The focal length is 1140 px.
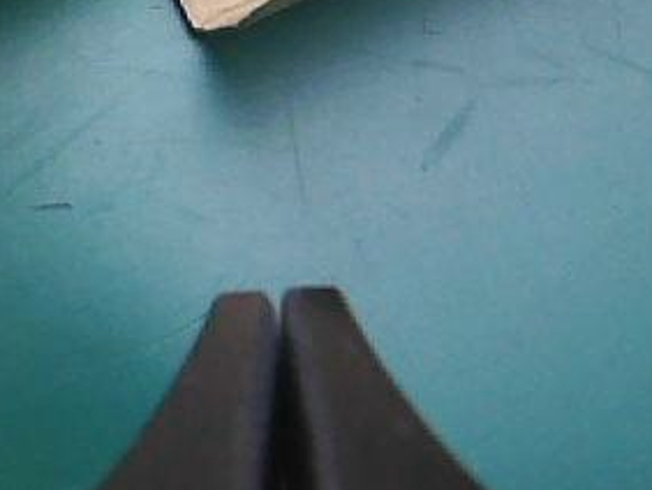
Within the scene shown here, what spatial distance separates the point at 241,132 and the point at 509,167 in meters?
0.07

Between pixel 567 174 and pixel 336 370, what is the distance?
202 millimetres

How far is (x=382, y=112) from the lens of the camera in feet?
0.92

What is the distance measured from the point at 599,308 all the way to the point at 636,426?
29mm

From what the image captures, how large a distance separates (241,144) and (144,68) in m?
0.03

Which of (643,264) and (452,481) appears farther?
(643,264)

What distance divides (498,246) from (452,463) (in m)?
0.20

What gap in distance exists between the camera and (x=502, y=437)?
28.4cm

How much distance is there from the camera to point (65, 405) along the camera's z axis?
26.4 cm

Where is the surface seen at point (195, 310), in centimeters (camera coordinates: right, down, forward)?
(-3.1, 1.5, 27.1)

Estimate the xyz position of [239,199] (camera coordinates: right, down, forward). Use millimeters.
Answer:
(-21, -11, 274)

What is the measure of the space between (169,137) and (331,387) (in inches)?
7.16

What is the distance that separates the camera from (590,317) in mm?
290

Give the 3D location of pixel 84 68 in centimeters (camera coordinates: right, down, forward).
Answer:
(-5.8, -4.2, 26.7)

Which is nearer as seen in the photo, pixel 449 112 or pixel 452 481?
pixel 452 481

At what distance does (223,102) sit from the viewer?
273 mm

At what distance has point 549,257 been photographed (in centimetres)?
28.9

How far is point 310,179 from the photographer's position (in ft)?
0.91

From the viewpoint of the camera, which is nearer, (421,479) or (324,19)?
(421,479)

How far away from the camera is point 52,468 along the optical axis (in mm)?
263

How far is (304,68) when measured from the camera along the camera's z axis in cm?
27.8
